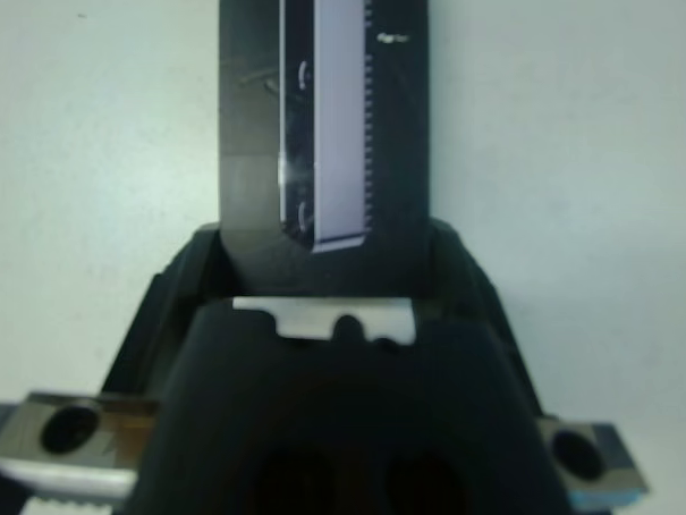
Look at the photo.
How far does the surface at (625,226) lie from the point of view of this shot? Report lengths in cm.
Its depth is about 11.8 centimetres.

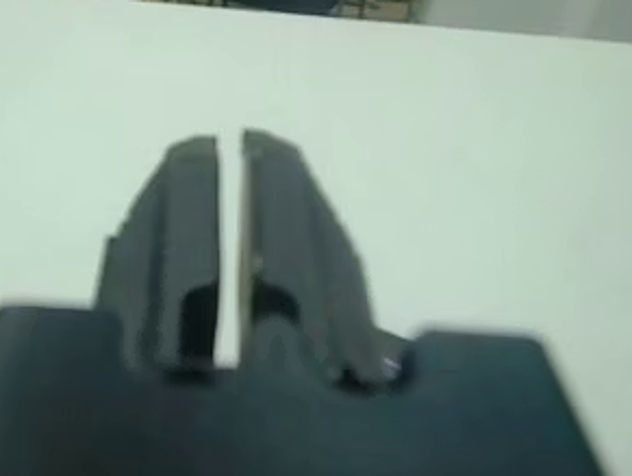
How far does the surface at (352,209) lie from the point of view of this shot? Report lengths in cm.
Its depth is about 32.2 centimetres.

